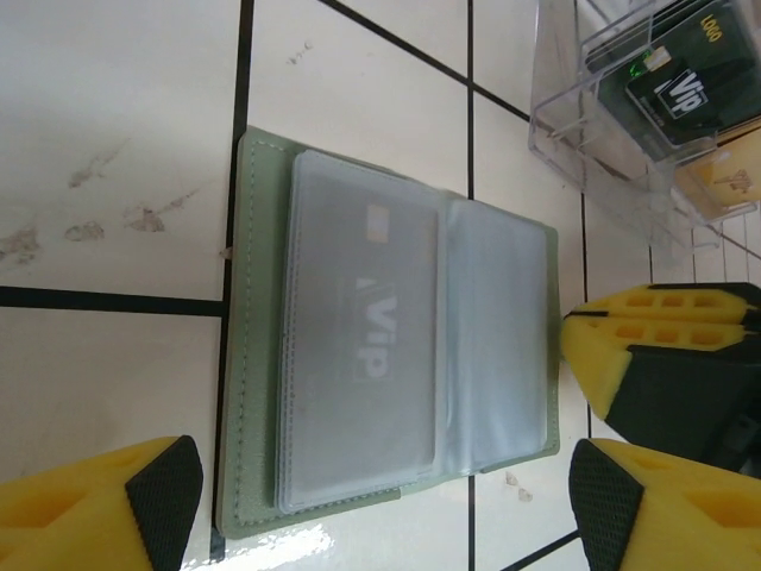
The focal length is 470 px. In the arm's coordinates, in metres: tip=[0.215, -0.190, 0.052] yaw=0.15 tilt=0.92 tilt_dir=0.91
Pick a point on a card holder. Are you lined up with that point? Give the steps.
Card holder: at (252, 357)
Spot straight below the gripper: (284, 433)
Gap right in the picture ≈ -0.007 m
Gap up in the picture ≈ 0.019 m
Picture right, in the arm's axes = (cos(yaw), sin(yaw)) = (cos(0.15), sin(0.15)) = (0.989, 0.149)
Picture up, in the arm's axes = (-sin(yaw), cos(yaw)) = (-0.149, 0.989)
Move = gap right × picture right + gap up × picture up = -0.007 × (0.989, 0.149) + 0.019 × (-0.149, 0.989) = (-0.010, 0.018) m
Target = tip + move = (0.215, -0.190) + (-0.010, 0.018) = (0.205, -0.172) m
Length of the move = √((-0.010)² + 0.018²) = 0.021 m
Lined up (within 0.02 m)? 0.021 ≥ 0.02, so no
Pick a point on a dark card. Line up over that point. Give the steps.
Dark card: at (683, 89)
Spot straight below the gripper: (284, 433)
Gap right in the picture ≈ 0.178 m
Gap up in the picture ≈ 0.141 m
Picture right, in the arm's axes = (cos(yaw), sin(yaw)) = (cos(0.15), sin(0.15)) = (0.989, 0.149)
Picture up, in the arm's axes = (-sin(yaw), cos(yaw)) = (-0.149, 0.989)
Move = gap right × picture right + gap up × picture up = 0.178 × (0.989, 0.149) + 0.141 × (-0.149, 0.989) = (0.155, 0.166) m
Target = tip + move = (0.215, -0.190) + (0.155, 0.166) = (0.370, -0.024) m
Length of the move = √(0.155² + 0.166²) = 0.227 m
Already lined up (within 0.02 m)? 0.227 ≥ 0.02, so no
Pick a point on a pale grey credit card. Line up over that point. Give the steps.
Pale grey credit card: at (363, 345)
Spot straight below the gripper: (284, 433)
Gap right in the picture ≈ 0.025 m
Gap up in the picture ≈ 0.022 m
Picture right, in the arm's axes = (cos(yaw), sin(yaw)) = (cos(0.15), sin(0.15)) = (0.989, 0.149)
Picture up, in the arm's axes = (-sin(yaw), cos(yaw)) = (-0.149, 0.989)
Move = gap right × picture right + gap up × picture up = 0.025 × (0.989, 0.149) + 0.022 × (-0.149, 0.989) = (0.021, 0.025) m
Target = tip + move = (0.215, -0.190) + (0.021, 0.025) = (0.236, -0.165) m
Length of the move = √(0.021² + 0.025²) = 0.033 m
Already lined up (within 0.02 m)? 0.033 ≥ 0.02, so no
